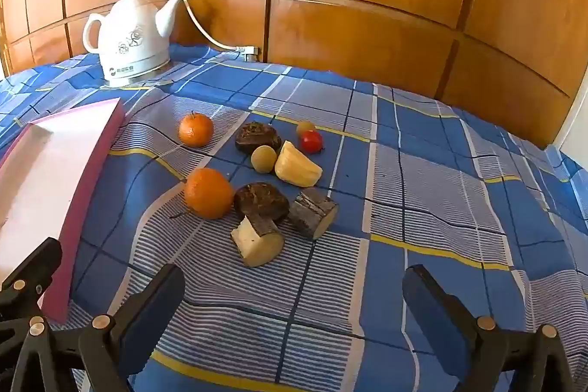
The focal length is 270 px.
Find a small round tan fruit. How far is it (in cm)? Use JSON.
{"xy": [263, 159], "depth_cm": 26.0}
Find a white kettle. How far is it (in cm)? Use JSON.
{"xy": [131, 48], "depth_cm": 36.7}
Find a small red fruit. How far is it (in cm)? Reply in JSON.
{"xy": [311, 139], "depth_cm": 29.6}
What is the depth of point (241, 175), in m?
0.264
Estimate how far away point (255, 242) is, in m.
0.174
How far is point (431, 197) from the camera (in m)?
0.271
